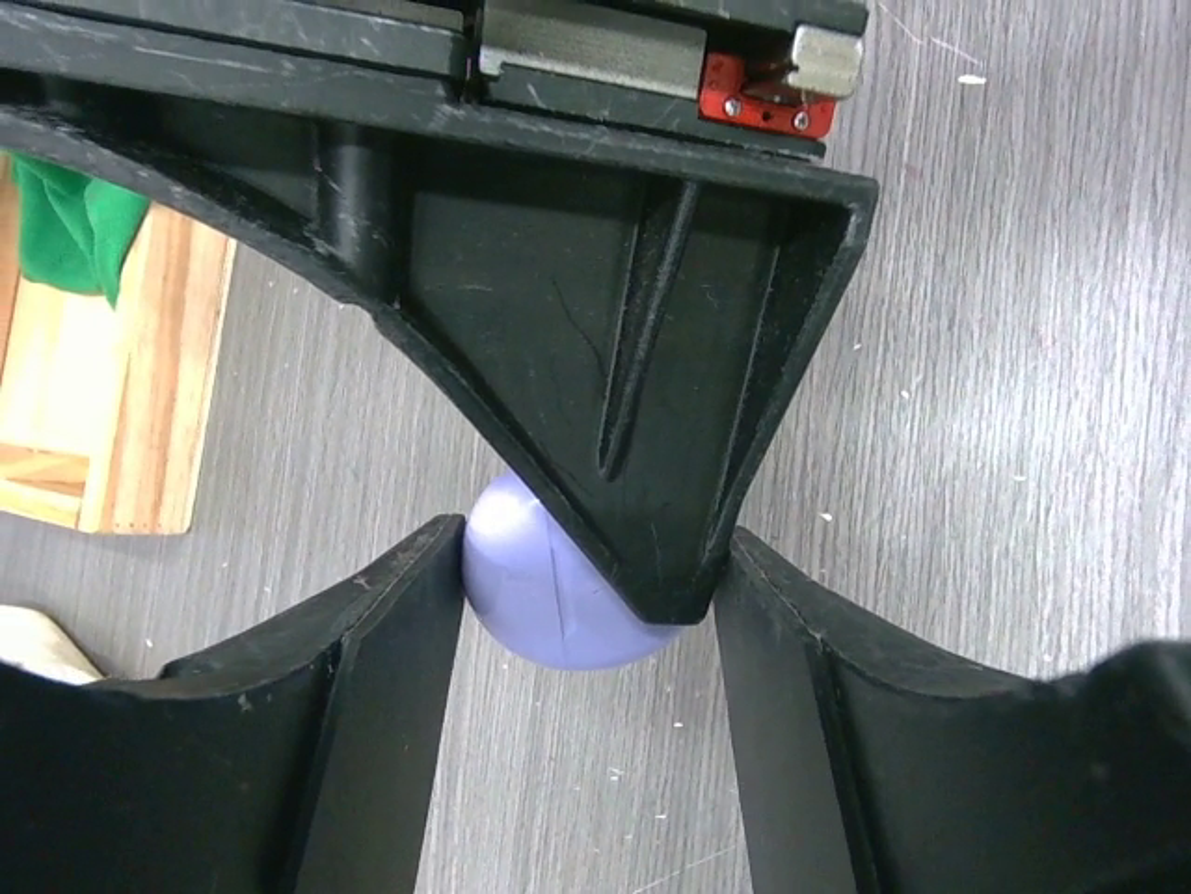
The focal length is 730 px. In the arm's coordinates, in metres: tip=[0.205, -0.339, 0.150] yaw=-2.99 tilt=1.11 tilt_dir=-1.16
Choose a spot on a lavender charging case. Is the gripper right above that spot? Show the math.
Lavender charging case: pixel (549, 611)
Spot straight below the gripper: (584, 533)
Error right in the image: about 0.001 m
Error up in the image: about -0.014 m
Image right, in the arm's axes = (cos(yaw), sin(yaw)) = (cos(-2.99), sin(-2.99)) = (-0.989, -0.151)
Image up, in the arm's axes = (-sin(yaw), cos(yaw)) = (0.151, -0.989)
Move = error right * image right + error up * image up = 0.001 * (-0.989, -0.151) + (-0.014) * (0.151, -0.989) = (-0.003, 0.014) m
New position = tip + move = (0.205, -0.339) + (-0.003, 0.014) = (0.202, -0.325) m
Distance to move = sqrt((-0.003)^2 + 0.014^2) = 0.014 m
Lined up (within 0.02 m)? 0.014 < 0.02, so yes
